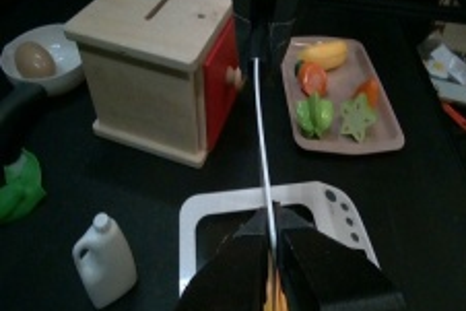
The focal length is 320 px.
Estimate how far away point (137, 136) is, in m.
0.41
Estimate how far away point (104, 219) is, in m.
0.26
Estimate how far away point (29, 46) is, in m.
0.45
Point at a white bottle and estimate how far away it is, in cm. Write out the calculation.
Pixel: (104, 258)
Opposite edges: (91, 230), (118, 294)
Size in the image = √((118 - 91)² + (294 - 230)²) = 69 px
True size ≈ 5.6 cm
Depth = focal length × true size / size in the image = 320 × 5.6 / 69 = 26.0 cm
